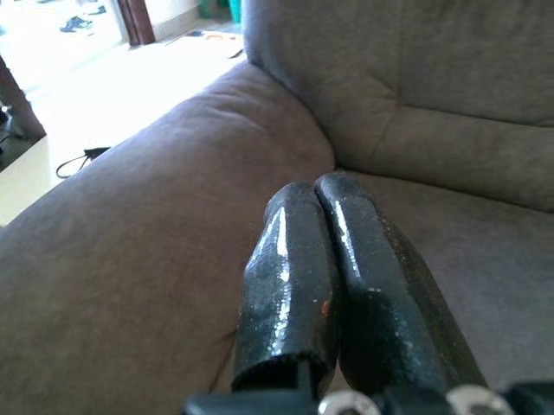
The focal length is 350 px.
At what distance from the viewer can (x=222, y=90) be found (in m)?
0.583

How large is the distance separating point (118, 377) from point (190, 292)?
9.5cm

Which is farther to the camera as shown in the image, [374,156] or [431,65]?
[374,156]

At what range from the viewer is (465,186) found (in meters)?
0.548

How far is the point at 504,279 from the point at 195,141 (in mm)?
429

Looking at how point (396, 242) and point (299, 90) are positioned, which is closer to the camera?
point (396, 242)

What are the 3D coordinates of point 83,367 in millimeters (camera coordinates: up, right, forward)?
(-138, -161, 293)

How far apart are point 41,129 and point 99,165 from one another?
64.0cm

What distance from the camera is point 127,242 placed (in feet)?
1.158

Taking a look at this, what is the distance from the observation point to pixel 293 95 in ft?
1.960

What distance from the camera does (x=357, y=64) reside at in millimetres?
535

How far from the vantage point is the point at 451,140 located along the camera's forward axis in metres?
0.527

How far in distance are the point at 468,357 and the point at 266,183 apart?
417 millimetres

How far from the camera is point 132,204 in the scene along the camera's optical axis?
0.381 meters

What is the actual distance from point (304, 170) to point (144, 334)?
324 mm

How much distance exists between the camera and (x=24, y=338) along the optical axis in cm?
29.2

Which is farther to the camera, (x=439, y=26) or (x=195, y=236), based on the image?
(x=439, y=26)

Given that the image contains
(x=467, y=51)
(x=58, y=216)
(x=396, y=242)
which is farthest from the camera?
(x=467, y=51)

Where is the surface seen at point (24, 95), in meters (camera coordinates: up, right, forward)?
(0.266, -0.627, 0.874)

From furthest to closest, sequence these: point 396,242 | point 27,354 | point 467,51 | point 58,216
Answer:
point 467,51 > point 58,216 > point 27,354 > point 396,242

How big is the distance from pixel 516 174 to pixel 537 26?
196 millimetres

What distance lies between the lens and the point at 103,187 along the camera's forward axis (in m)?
0.398

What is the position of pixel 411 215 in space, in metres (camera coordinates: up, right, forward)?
(-0.020, 0.199, 0.516)
